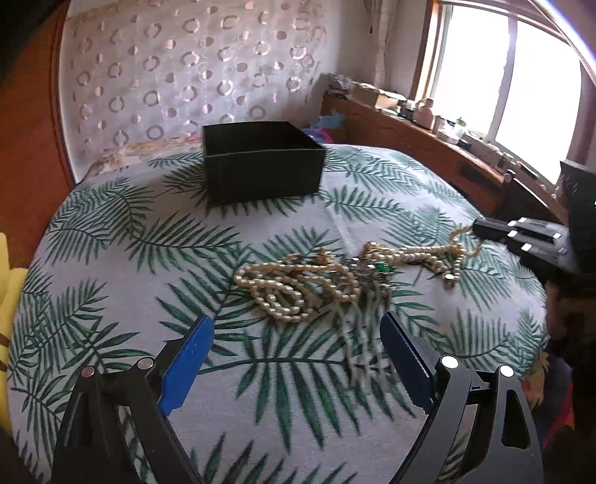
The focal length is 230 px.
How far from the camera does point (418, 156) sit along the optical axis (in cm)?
125.4

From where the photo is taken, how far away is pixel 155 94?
125.7 centimetres

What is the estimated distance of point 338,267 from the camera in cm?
16.6

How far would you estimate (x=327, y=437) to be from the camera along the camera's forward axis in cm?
9.7

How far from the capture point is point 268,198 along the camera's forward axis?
0.804ft

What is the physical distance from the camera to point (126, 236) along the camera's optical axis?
0.181 m

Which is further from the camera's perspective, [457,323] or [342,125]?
[342,125]

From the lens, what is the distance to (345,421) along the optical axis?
0.105 meters

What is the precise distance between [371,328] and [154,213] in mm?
233

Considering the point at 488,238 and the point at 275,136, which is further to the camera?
the point at 275,136

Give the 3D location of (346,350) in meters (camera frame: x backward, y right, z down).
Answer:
(-0.139, 0.032, 0.064)

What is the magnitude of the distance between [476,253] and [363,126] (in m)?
1.722

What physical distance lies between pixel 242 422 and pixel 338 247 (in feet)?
0.528

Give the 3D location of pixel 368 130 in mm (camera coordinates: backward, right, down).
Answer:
(-1557, 559, -962)

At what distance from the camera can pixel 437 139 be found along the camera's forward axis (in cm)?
110.2

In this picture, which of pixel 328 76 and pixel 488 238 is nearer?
pixel 488 238

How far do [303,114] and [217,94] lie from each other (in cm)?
85.9

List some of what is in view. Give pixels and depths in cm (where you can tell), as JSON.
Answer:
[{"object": "pearl necklace", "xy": [417, 255]}, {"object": "black open box", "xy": [261, 160], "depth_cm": 20.7}, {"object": "wooden ledge", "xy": [428, 145], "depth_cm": 115.0}, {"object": "leaf-print cloth", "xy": [112, 231], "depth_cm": 18.2}]
